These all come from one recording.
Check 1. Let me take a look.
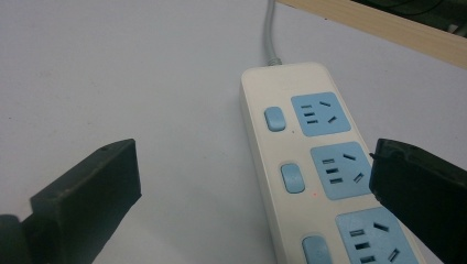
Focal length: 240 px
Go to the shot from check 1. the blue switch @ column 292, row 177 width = 1.1 cm.
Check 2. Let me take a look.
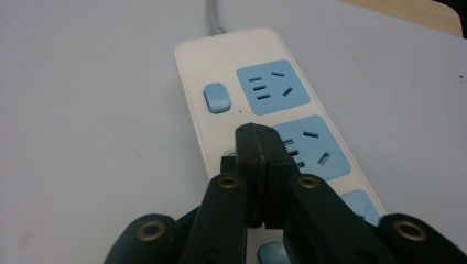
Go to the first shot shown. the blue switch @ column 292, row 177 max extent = 1.7 cm.
